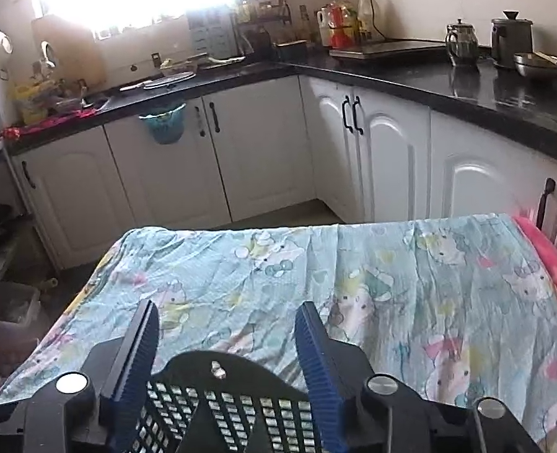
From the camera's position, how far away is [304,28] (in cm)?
182.6

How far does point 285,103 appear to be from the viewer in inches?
60.49

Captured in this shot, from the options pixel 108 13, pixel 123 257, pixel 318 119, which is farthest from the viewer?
pixel 108 13

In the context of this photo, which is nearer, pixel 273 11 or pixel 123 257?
pixel 123 257

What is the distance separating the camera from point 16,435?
5.7 centimetres

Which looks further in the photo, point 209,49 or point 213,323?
point 209,49

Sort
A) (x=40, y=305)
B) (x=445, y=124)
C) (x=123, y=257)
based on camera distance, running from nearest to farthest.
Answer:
1. (x=123, y=257)
2. (x=445, y=124)
3. (x=40, y=305)

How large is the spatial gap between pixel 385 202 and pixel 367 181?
4.45 inches

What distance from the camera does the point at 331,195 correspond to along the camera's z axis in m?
1.625

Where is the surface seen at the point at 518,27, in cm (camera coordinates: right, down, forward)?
(73.5, -56.7, 84.5)

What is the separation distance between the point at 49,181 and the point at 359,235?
1.319m

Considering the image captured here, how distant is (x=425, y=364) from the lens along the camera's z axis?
38.5 centimetres

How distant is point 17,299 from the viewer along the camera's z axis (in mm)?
1090

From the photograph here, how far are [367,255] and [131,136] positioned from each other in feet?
3.818

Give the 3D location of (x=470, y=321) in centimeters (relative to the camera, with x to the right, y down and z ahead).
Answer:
(24.2, 11.6, 42.1)

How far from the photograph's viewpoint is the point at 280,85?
59.04 inches

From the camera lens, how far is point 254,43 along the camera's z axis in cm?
179.6

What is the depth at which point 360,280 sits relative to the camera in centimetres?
52.2

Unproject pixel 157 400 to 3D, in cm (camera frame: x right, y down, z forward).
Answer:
(-10.2, 15.4, 29.7)

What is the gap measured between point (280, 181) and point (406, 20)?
96.6 cm

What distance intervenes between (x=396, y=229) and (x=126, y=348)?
0.586 metres

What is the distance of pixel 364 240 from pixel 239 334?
0.851 ft
